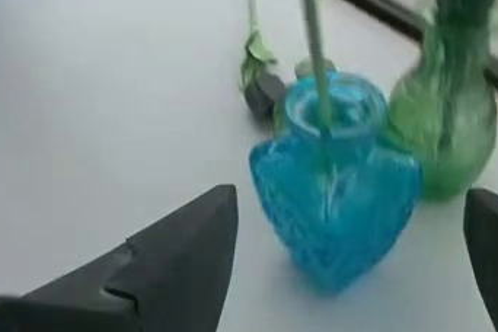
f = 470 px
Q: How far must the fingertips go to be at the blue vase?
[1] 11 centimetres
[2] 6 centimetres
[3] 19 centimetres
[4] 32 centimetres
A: 1
